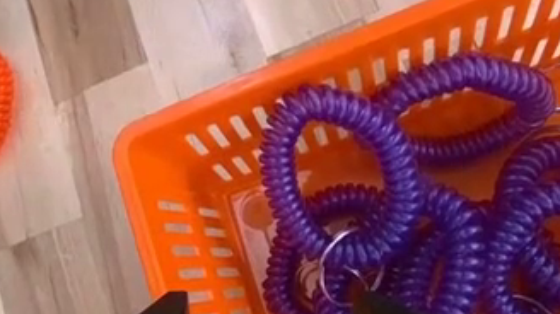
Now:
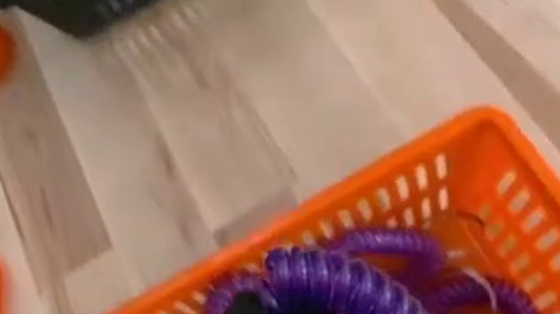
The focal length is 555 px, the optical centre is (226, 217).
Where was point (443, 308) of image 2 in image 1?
[538, 168]
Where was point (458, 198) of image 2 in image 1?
out of view
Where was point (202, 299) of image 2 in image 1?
[261, 119]
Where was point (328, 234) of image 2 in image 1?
[426, 59]
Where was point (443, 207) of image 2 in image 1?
[556, 54]
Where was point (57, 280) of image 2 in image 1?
[77, 92]
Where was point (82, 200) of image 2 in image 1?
[115, 3]
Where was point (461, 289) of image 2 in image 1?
out of view
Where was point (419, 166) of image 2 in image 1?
out of view
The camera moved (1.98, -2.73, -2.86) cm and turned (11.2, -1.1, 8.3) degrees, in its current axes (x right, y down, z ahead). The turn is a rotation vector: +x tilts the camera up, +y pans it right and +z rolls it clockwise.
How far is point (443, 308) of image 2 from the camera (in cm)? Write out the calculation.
Same point in image 1: (538, 168)
Lens distortion: small
Corrected for the turn = (538, 168) rotated by (-11.2, 1.1, -8.3) degrees = (548, 231)
Shift in x = 548 - 443 = 105 px
Pixels from centre = 548 - 226 = 322 px
Depth = (focal length * move right - pixels from centre * move ahead) / shift = (555 * 1.98 - 322 * (-2.86)) / 105 = (1098.9 - (-920.92)) / 105 = 2019.82 / 105 = 19.2 cm
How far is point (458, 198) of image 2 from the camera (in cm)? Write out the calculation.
Same point in image 1: out of view, so can't triangulate
Depth: about 20.0 cm
